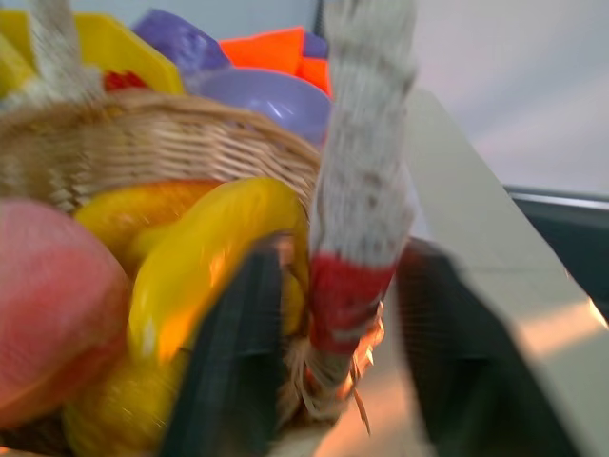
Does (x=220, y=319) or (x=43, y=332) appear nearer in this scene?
(x=220, y=319)

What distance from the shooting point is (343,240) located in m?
0.070

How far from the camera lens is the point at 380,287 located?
74mm

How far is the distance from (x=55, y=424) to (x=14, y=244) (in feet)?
0.209

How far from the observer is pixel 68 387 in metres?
0.120

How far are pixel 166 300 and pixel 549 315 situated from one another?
0.317 metres

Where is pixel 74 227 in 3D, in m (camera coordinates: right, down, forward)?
(-0.080, 0.000, 0.132)

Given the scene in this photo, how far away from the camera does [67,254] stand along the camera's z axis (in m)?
0.122

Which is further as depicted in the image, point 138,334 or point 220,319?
point 138,334

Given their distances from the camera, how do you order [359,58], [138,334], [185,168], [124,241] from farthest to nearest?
[185,168] → [124,241] → [138,334] → [359,58]

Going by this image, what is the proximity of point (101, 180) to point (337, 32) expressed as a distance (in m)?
0.194

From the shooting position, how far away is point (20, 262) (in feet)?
0.379

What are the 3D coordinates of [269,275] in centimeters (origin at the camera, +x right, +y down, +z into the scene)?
(-0.6, 0.9, 7.2)

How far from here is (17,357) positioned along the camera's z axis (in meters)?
0.108

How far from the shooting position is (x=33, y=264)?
11.6 centimetres

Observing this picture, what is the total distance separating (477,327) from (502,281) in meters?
0.299

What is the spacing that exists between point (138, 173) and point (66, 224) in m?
0.095

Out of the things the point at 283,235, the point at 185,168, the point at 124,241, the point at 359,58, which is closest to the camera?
the point at 359,58

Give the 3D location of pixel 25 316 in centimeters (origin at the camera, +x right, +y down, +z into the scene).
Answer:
(-8.1, 2.6, 11.0)

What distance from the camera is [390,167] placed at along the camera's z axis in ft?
0.215

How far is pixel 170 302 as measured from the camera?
0.356 ft

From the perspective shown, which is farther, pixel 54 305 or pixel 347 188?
pixel 54 305
